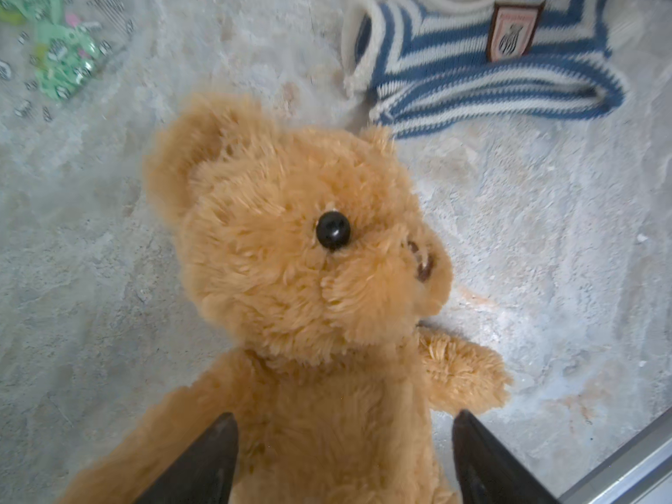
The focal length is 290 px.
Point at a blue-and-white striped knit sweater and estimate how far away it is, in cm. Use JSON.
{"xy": [412, 41], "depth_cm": 18.1}
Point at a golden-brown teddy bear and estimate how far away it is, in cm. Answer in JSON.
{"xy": [316, 266], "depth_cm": 10.5}
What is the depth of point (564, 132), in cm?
21.2
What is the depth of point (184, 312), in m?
0.197
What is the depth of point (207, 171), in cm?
11.0
